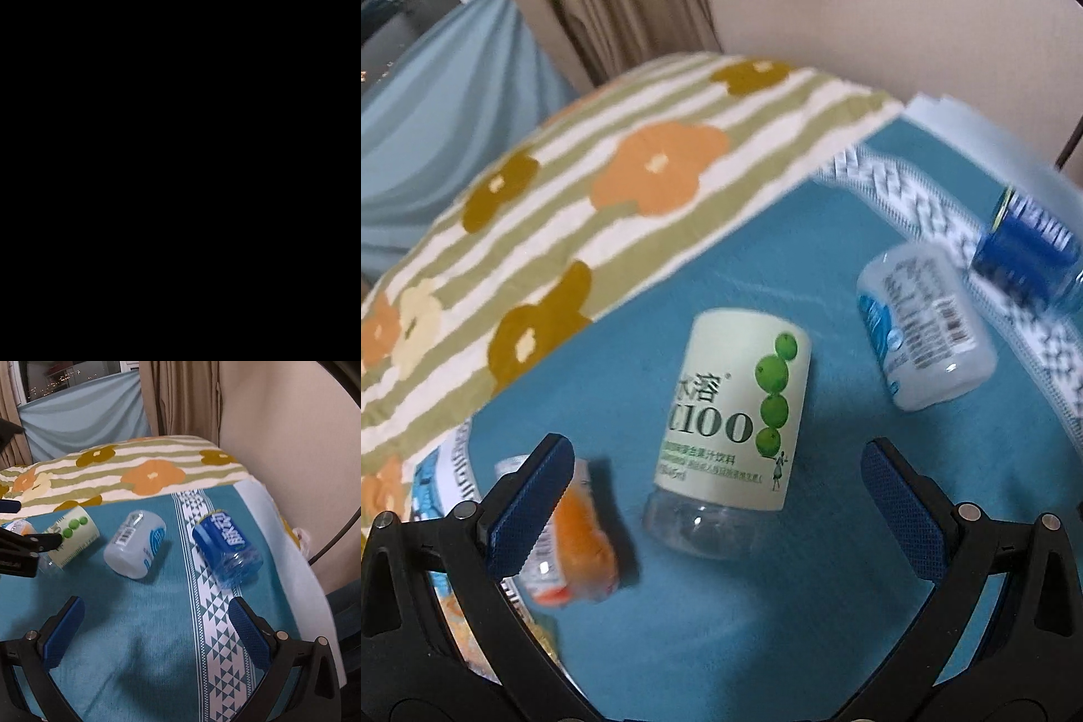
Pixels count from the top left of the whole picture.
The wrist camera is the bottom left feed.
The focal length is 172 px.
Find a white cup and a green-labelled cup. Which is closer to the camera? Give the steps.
White cup: pixel (135, 544), depth ≈ 19.4 cm
Green-labelled cup: pixel (76, 532), depth ≈ 22.5 cm
Comparison: 19.4 < 22.5
Closer: white cup
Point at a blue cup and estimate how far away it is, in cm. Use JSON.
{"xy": [227, 546], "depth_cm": 18.0}
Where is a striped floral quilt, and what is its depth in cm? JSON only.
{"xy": [155, 477], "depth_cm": 70.7}
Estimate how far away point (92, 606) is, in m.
0.21
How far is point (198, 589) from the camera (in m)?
0.21
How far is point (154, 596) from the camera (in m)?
0.21
